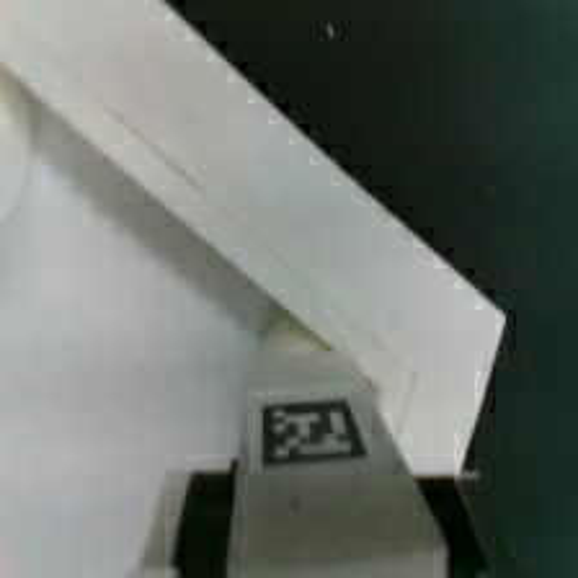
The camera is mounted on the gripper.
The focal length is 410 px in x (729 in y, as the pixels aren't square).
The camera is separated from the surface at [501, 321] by 4.6 inches.
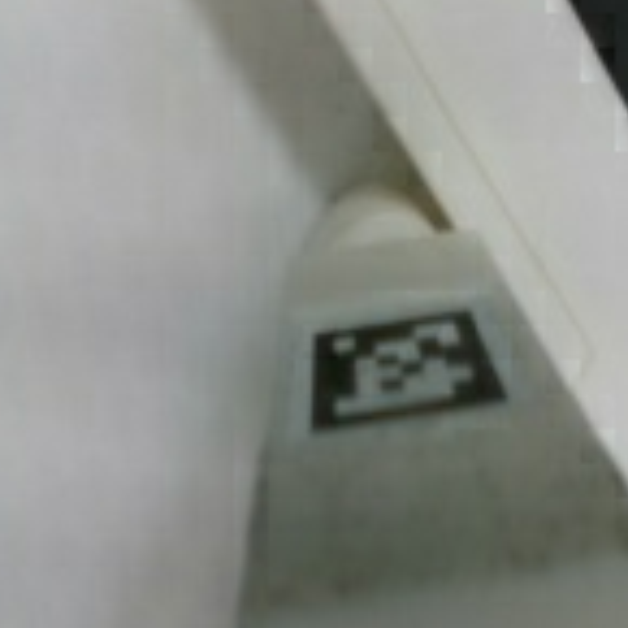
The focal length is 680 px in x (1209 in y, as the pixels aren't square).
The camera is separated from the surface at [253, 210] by 5.3 inches.
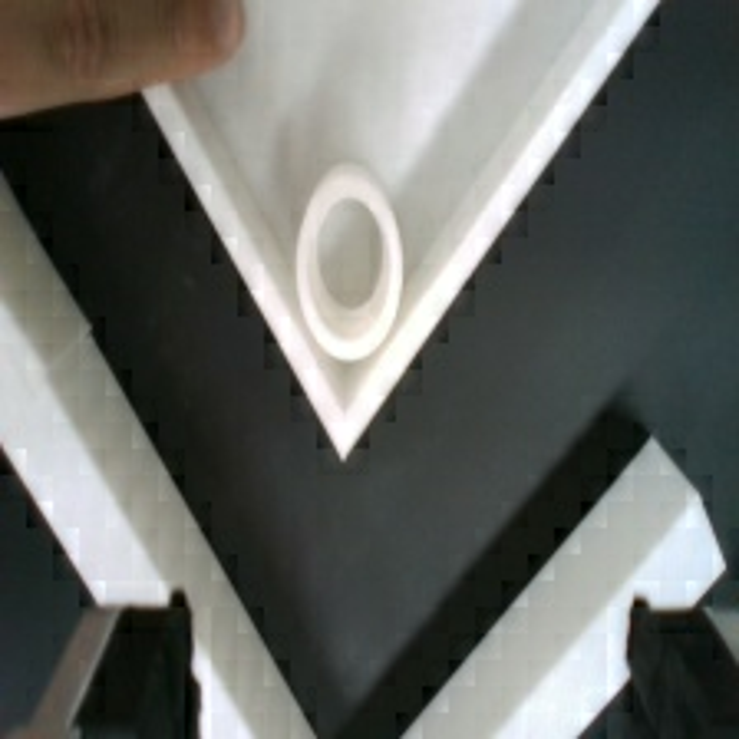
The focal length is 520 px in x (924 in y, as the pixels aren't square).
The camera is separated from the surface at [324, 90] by 6.9 inches.
